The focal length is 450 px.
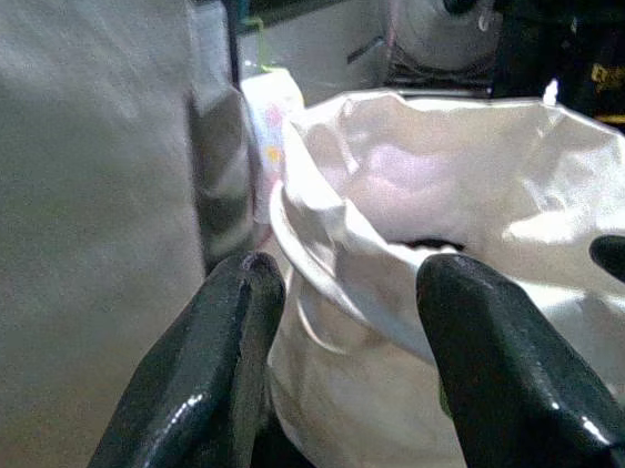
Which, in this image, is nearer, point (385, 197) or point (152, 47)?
point (152, 47)

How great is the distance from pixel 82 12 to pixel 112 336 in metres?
0.13

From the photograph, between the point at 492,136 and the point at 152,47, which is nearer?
the point at 152,47

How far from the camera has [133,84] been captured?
0.608ft

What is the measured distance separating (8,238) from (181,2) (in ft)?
0.43

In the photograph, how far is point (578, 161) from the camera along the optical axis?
49.6cm

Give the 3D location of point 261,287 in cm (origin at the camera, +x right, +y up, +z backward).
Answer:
(-1.0, -1.0, -8.5)

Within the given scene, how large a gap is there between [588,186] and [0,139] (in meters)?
0.52

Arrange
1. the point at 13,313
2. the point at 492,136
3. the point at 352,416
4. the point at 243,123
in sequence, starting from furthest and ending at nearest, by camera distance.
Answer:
the point at 492,136, the point at 352,416, the point at 243,123, the point at 13,313

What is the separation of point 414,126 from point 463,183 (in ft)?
0.37

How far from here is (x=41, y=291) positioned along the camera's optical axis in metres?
0.16

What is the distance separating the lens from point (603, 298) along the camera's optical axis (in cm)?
28.4

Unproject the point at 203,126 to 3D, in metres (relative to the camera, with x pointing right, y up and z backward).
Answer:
(-0.063, 0.061, -0.258)

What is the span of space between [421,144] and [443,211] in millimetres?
118

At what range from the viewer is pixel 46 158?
15.1cm

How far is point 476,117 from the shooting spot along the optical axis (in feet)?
1.77

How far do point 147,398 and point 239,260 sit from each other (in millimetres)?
36

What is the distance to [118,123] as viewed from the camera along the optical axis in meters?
0.18

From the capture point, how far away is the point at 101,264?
18.5cm

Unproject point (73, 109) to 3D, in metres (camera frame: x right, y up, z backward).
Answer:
(-0.085, 0.044, -0.158)

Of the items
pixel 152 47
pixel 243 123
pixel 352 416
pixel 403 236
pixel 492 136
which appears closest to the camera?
pixel 152 47

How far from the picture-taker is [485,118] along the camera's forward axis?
1.764 ft
